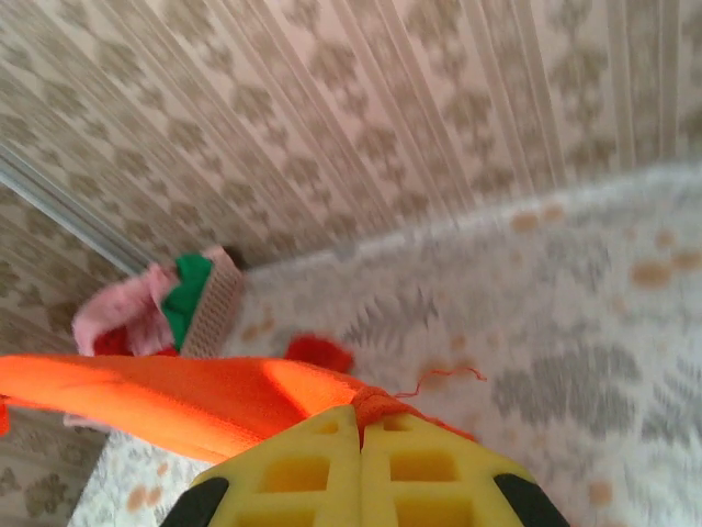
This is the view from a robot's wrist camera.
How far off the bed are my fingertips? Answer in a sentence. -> I'd estimate 409 mm.
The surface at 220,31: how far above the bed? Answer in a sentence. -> It's 394 mm up.
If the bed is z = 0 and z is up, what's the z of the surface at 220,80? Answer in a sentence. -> It's 341 mm up.
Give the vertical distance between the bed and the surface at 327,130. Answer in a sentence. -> It's 208 mm up.
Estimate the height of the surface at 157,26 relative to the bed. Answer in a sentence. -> Its height is 438 mm.
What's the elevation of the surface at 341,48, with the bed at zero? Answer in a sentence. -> It's 308 mm up.
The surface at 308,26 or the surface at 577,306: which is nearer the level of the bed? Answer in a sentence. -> The surface at 577,306 is lower.
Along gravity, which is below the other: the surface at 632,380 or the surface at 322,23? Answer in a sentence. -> The surface at 632,380 is lower.
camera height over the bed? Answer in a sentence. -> It's 491 mm up.
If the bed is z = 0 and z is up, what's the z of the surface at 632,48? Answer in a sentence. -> It's 164 mm up.
